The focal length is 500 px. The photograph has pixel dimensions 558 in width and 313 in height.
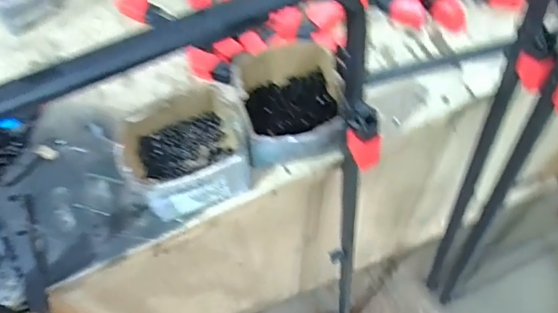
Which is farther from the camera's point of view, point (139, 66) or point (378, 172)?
point (378, 172)

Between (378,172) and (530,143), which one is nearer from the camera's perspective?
(530,143)

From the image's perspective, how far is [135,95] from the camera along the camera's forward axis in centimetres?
81.5

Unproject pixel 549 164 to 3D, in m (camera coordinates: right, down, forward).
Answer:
(0.831, 0.026, 1.548)

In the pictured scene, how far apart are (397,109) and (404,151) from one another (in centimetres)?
12.4

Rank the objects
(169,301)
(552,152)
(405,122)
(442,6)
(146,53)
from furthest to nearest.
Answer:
1. (552,152)
2. (169,301)
3. (442,6)
4. (405,122)
5. (146,53)

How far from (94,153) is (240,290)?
1.681 feet

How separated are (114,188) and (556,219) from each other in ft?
4.96

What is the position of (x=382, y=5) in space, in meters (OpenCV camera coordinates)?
(0.177, -0.258, 0.862)

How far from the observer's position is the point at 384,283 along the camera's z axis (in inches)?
58.18

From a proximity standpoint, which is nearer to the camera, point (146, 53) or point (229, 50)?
point (146, 53)

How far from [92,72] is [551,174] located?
1.53 meters

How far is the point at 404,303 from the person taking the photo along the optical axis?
1.45 meters

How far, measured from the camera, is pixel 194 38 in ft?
1.37

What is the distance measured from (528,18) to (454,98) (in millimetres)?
164

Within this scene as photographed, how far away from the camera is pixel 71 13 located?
0.90 metres

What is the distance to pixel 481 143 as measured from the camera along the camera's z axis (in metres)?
0.90

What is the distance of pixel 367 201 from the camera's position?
996mm

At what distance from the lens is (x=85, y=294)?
0.77 m

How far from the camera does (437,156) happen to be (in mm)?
998

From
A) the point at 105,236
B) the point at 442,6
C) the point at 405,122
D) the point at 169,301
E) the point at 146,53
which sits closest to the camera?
the point at 146,53

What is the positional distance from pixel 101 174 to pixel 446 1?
0.63 metres

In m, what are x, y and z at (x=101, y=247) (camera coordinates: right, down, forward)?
(-0.237, 0.122, 0.673)
